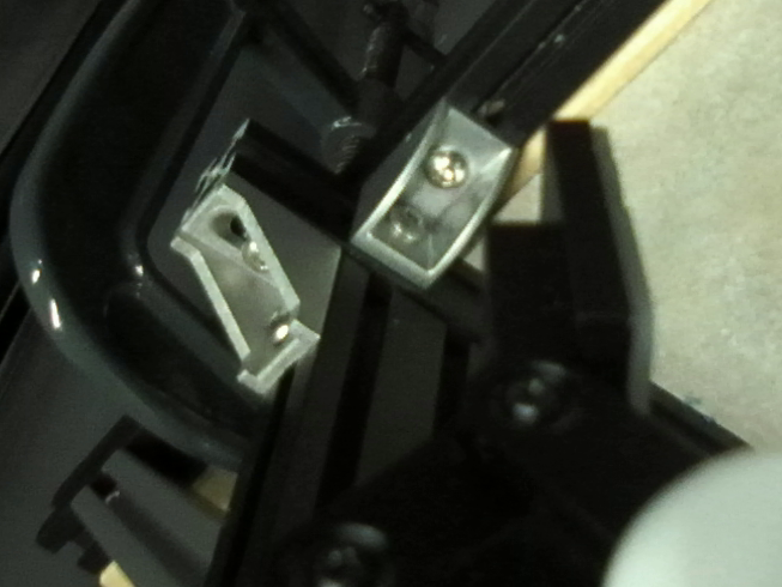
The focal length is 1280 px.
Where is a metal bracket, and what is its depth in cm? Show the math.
Position in the image: (438, 181)
Opposite edges: (382, 265), (482, 125)
Apparent size = √((482 - 382)² + (265 - 125)²) = 172 px
Real size ≈ 3.5 cm
Distance from the camera = focal length · real size / apparent size = 1280 · 3.5 / 172 = 26.0 cm
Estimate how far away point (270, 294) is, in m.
0.24
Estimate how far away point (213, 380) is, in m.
0.28
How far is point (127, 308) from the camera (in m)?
0.28
